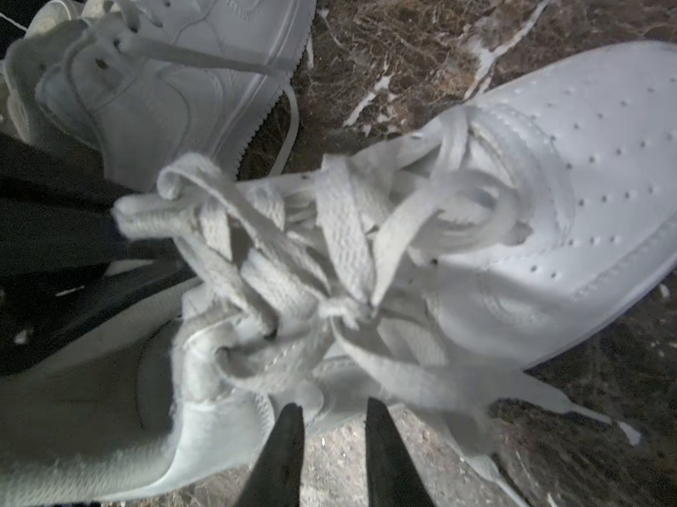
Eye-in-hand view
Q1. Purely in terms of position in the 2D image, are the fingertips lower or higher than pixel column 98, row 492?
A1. The fingertips are higher in the 2D image.

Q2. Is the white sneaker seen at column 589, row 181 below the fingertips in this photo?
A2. No.

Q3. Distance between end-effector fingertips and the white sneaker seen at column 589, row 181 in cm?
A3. 10.4 cm, roughly.

